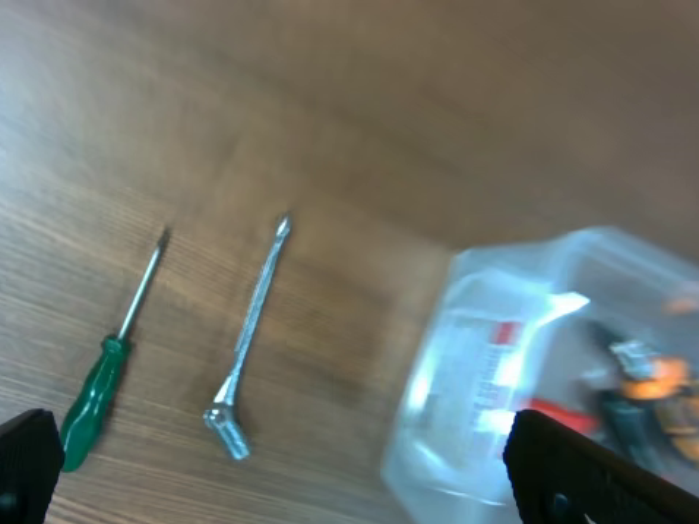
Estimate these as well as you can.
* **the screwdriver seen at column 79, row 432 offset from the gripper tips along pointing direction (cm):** 11.4
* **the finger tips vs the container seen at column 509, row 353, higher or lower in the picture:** lower
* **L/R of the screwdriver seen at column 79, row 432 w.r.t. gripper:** left
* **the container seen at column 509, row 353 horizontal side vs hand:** right
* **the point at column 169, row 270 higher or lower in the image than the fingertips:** higher
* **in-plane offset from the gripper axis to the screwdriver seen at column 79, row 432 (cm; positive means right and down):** [-10.9, 11.7]
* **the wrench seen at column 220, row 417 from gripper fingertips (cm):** 18.6
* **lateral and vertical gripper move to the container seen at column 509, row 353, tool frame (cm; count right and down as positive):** [10.5, 6.4]
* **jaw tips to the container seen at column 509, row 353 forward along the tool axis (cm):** 11.2
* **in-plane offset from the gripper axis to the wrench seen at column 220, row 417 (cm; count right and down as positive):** [-3.8, 12.5]
